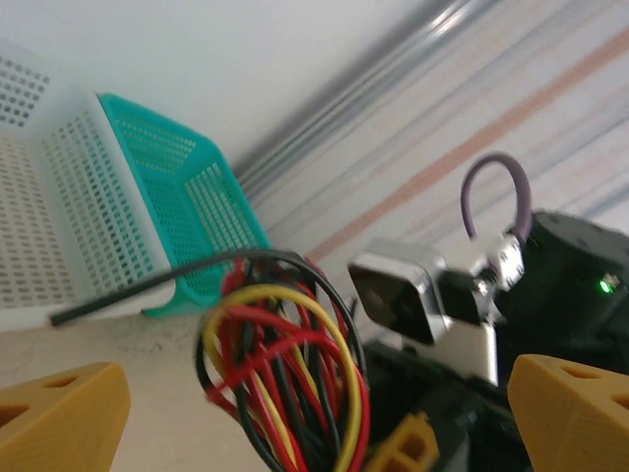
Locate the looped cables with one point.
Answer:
(286, 366)

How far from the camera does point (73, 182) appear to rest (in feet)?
1.598

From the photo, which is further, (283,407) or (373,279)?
(373,279)

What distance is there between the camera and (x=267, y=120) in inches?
35.85

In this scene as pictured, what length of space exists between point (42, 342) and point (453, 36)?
88.8 cm

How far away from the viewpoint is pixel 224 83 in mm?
736

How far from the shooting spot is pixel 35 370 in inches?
14.34

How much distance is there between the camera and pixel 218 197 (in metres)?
0.737

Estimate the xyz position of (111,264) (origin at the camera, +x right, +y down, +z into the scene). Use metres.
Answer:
(-0.239, 0.033, 0.451)

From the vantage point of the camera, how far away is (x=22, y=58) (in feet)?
1.482

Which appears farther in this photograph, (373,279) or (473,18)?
(473,18)

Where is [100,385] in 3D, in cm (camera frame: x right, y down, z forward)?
(-4.7, 3.3, 8.4)

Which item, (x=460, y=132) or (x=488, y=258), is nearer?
(x=488, y=258)

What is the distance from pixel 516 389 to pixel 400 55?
87.3 centimetres

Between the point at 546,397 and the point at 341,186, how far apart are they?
82.0 centimetres

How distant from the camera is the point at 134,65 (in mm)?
605

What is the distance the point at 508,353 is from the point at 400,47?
777mm

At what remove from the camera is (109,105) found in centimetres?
54.3
